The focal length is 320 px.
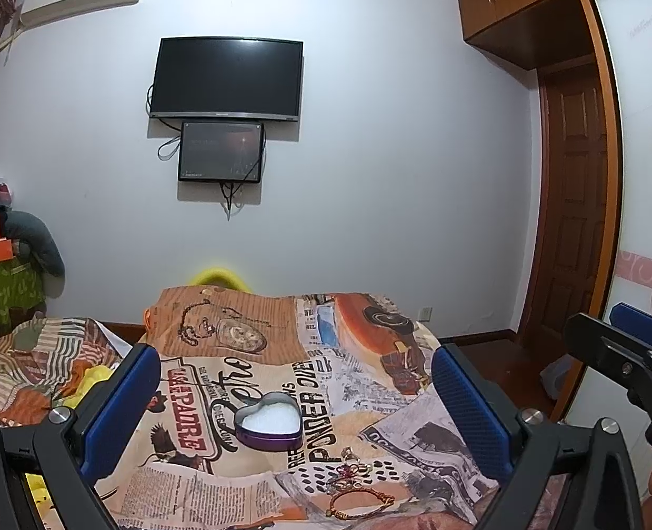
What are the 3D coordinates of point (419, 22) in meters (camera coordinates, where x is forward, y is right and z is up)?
(1.538, 0.623, 1.486)

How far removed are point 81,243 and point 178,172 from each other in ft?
2.231

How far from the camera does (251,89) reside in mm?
1354

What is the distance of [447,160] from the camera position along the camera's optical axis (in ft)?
5.796

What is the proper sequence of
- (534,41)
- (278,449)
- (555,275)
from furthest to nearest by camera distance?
(555,275) > (534,41) > (278,449)

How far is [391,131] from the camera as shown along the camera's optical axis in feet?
5.400

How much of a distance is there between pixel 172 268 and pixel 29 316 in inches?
34.91

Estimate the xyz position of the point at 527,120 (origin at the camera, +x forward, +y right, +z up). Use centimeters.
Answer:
(187.7, 151.8, 103.2)

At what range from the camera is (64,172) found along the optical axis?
1236 mm

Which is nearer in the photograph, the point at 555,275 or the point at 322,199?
the point at 322,199

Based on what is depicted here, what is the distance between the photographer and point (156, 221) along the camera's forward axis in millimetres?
1442

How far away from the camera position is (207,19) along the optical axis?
126.1 centimetres

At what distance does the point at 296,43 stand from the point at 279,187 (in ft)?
2.507

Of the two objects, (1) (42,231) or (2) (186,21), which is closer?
(1) (42,231)

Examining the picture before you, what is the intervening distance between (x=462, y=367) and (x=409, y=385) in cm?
56.1

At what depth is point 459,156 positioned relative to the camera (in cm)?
178.2

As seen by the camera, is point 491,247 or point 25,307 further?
point 491,247

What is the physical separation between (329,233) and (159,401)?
1336 millimetres

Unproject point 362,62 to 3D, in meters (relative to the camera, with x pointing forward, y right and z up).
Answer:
(1.522, 0.224, 1.102)

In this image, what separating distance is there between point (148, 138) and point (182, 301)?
104.1 centimetres

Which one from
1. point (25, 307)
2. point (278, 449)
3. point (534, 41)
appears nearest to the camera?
point (278, 449)

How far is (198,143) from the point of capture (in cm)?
134.8

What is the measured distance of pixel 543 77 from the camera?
1.663 m
